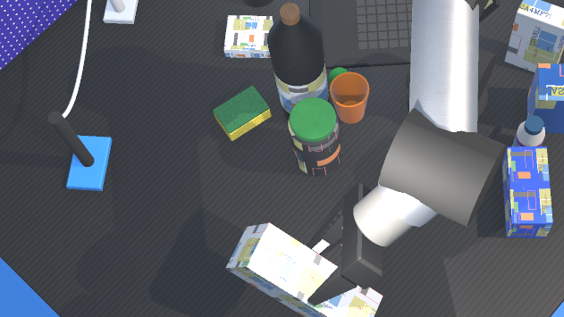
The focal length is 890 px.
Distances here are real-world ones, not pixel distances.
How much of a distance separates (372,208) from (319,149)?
1.239 ft

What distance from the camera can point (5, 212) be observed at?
1610 millimetres

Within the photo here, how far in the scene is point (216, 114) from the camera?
1603 millimetres

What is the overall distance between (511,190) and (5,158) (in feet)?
2.991

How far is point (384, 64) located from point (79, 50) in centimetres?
58.8

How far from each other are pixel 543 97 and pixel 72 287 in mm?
859

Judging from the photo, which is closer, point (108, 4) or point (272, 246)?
point (272, 246)

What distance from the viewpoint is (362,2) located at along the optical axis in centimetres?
169.6

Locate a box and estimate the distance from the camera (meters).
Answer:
(526,192), 1.447 meters

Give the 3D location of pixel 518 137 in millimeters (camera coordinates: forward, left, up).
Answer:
(1490, -398, 35)

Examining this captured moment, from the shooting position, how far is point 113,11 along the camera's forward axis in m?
1.744

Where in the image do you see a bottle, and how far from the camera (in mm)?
(297,58), 1400 mm

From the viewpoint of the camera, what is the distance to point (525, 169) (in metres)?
1.464

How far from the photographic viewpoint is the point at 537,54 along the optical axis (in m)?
1.556

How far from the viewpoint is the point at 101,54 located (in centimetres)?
172.5

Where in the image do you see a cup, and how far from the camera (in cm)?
[349,95], 161.0 cm

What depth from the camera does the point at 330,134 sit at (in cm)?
144.9

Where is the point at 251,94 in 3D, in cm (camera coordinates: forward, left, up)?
(161.3, 5.5, 11.6)
